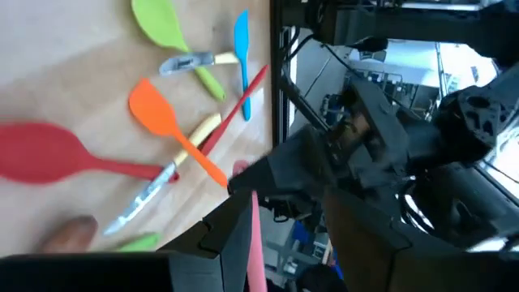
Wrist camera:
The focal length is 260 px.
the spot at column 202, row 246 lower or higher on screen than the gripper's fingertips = Lower.
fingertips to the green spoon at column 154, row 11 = 0.223 meters.
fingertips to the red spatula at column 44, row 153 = 0.178 meters.
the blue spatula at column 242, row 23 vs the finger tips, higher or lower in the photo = Higher.
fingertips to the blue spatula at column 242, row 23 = 0.315 meters.
